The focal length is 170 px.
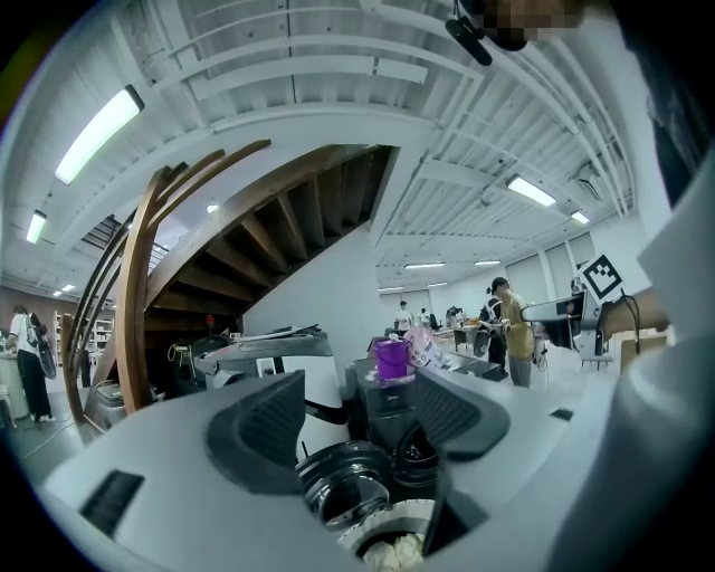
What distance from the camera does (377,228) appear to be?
2.291 m

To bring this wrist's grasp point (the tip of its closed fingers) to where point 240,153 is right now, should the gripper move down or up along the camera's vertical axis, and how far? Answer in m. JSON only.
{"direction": "up", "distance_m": 0.956}

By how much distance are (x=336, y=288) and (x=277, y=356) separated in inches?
58.17

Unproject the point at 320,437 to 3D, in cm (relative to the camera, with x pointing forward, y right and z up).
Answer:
(62.8, -17.2, -70.7)

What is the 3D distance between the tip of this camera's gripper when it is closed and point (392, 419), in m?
0.704

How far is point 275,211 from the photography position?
105.6 cm

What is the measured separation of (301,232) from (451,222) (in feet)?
8.508

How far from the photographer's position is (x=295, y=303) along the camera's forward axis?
1.983 meters

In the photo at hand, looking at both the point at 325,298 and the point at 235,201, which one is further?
the point at 325,298

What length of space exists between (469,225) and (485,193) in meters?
1.371

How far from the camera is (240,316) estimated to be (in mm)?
1849

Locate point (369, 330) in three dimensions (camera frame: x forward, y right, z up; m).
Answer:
(2.161, 0.164, -0.558)

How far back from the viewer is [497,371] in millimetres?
1075

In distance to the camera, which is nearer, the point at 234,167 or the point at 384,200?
the point at 234,167

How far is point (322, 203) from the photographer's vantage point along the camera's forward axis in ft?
4.868

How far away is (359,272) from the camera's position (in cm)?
222.8

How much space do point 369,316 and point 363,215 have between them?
141.4 centimetres

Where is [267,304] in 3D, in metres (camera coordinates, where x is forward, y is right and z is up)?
(1.912, -1.089, -0.205)

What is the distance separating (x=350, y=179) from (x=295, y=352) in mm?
1472

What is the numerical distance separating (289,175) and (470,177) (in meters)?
1.858

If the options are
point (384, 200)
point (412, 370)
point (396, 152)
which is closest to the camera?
point (412, 370)

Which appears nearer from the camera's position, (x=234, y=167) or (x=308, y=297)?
(x=234, y=167)

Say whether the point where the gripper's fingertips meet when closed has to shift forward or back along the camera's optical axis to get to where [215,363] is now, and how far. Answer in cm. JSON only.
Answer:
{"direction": "forward", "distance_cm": 46.3}

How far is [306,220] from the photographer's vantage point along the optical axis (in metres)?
1.476

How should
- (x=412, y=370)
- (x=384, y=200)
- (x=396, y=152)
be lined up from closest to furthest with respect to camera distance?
(x=412, y=370) → (x=396, y=152) → (x=384, y=200)

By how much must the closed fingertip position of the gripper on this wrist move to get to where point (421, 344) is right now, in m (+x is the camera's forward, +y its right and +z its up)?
(0.658, 0.309, -0.225)

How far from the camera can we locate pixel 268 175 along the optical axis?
2.885 ft
